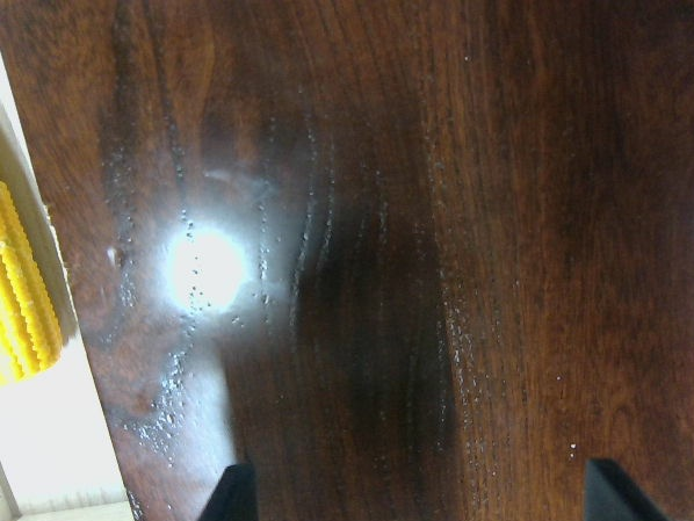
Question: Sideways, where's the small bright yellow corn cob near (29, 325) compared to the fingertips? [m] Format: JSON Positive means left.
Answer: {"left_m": 0.185}

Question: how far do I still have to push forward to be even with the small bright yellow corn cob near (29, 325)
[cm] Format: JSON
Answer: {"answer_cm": 10.8}

